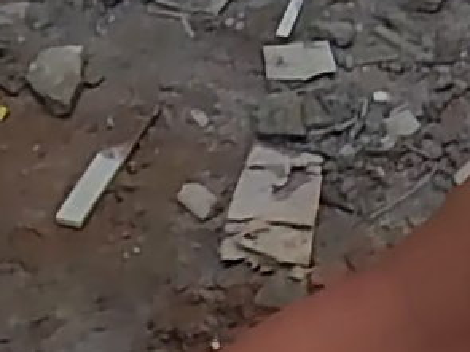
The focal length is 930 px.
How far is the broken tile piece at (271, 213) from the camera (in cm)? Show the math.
Opposite edges: (278, 148), (261, 265)
Actual size ≈ 14.8 cm
Apparent size = √((278 - 261)² + (265 - 148)²) = 118 px
Distance from the camera = focal length × actual size / apparent size = 930 × 14.8 / 118 = 116.6 cm
